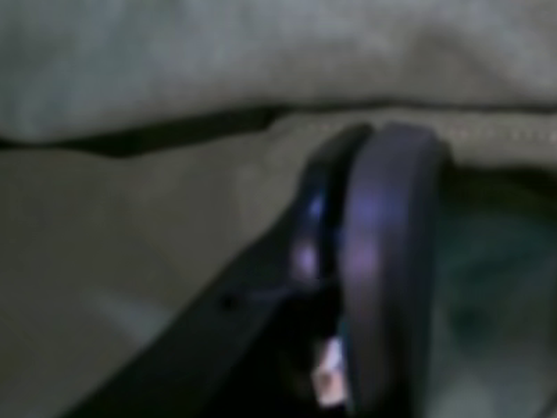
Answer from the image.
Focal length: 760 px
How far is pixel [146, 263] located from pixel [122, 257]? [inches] about 0.2 in
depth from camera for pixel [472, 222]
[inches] about 4.5 in
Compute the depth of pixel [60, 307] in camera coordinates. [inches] about 5.8 in
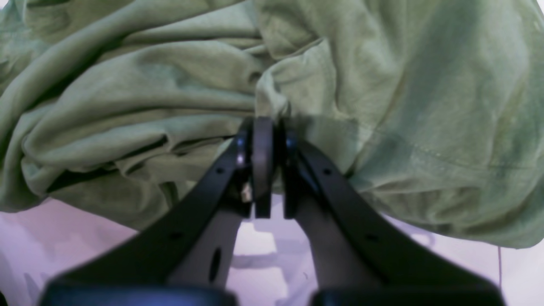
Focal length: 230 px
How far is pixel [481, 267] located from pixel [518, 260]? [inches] about 1.0 in
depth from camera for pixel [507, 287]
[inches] about 6.7 in
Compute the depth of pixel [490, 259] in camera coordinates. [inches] about 6.5 in
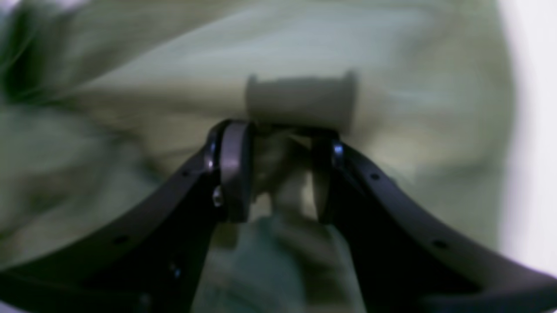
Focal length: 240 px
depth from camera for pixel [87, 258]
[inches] about 1.9 in
